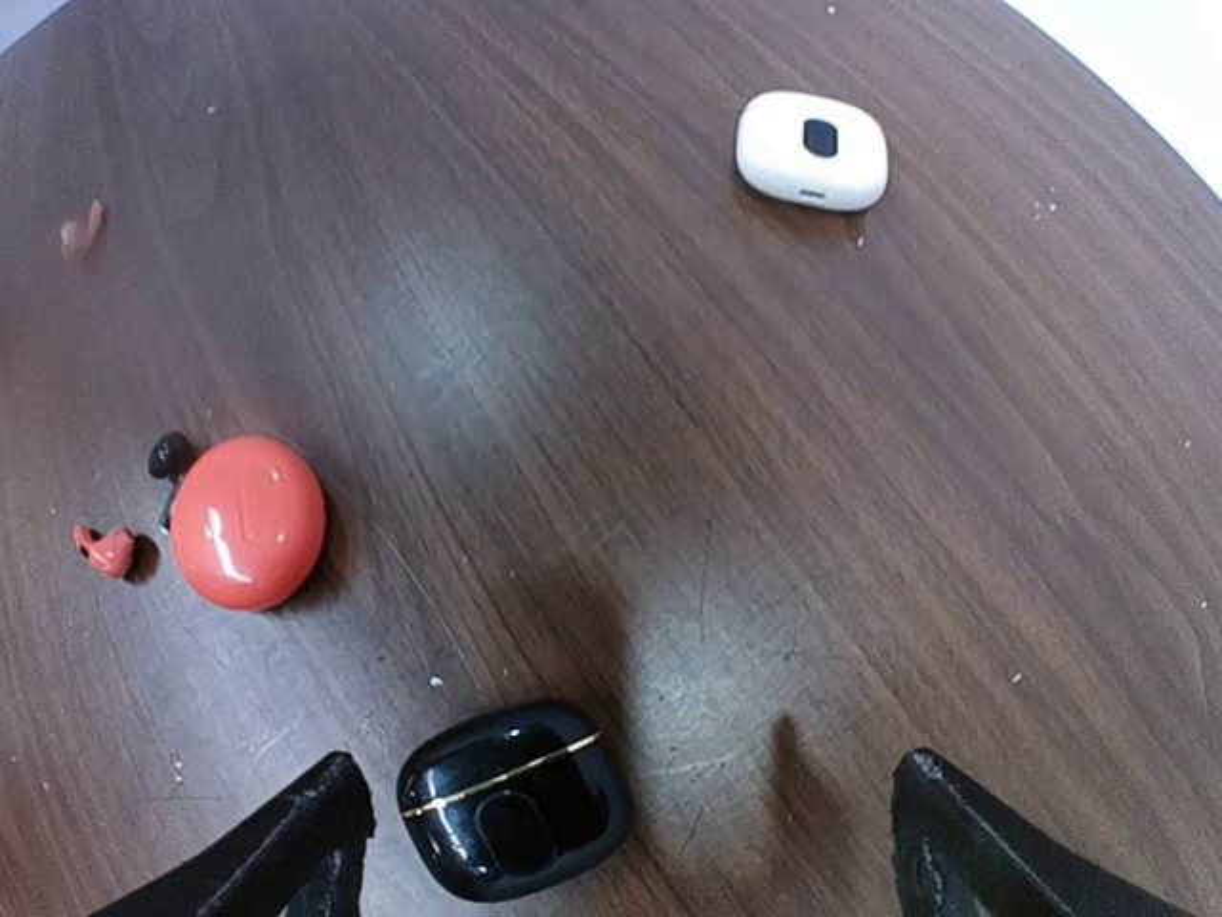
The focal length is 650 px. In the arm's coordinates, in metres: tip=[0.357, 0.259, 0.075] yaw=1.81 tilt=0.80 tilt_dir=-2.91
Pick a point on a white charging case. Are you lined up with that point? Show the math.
White charging case: at (812, 151)
Where the gripper would land if lowered straight down: (630, 768)
Error right in the picture ≈ 0.063 m
Error up in the picture ≈ 0.179 m
Picture right, in the arm's axes = (cos(yaw), sin(yaw)) = (cos(1.81), sin(1.81)) = (-0.237, 0.972)
Picture up, in the arm's axes = (-sin(yaw), cos(yaw)) = (-0.972, -0.237)
Move = error right * picture right + error up * picture up = 0.063 * (-0.237, 0.972) + 0.179 * (-0.972, -0.237) = (-0.189, 0.019) m
Target = tip + move = (0.357, 0.259) + (-0.189, 0.019) = (0.168, 0.278) m
Length of the move = sqrt((-0.189)^2 + 0.019^2) = 0.190 m
Lined up (within 0.02 m)? 0.190 >= 0.02, so no
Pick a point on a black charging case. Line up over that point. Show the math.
Black charging case: at (516, 803)
Where the gripper would land if lowered straight down: (630, 768)
Error right in the picture ≈ -0.026 m
Error up in the picture ≈ -0.008 m
Picture right, in the arm's axes = (cos(yaw), sin(yaw)) = (cos(1.81), sin(1.81)) = (-0.237, 0.972)
Picture up, in the arm's axes = (-sin(yaw), cos(yaw)) = (-0.972, -0.237)
Move = error right * picture right + error up * picture up = -0.026 * (-0.237, 0.972) + (-0.008) * (-0.972, -0.237) = (0.014, -0.023) m
Target = tip + move = (0.357, 0.259) + (0.014, -0.023) = (0.371, 0.236) m
Length of the move = sqrt(0.014^2 + (-0.023)^2) = 0.027 m
Already lined up (within 0.02 m)? 0.027 >= 0.02, so no
